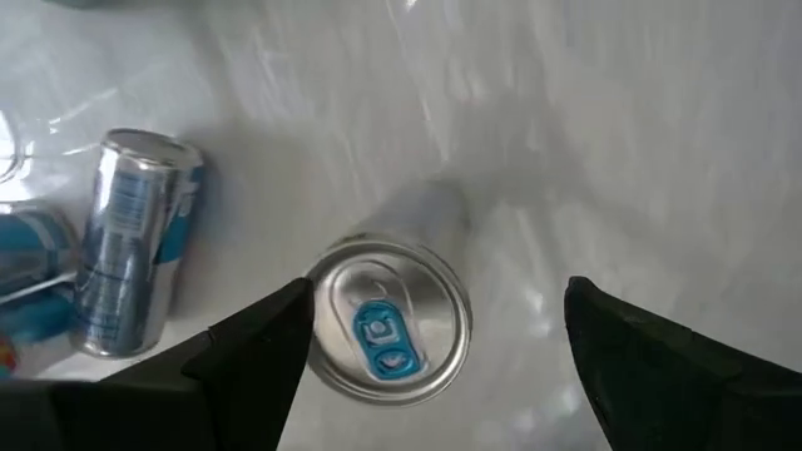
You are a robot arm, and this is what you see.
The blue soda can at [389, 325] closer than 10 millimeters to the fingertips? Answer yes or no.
no
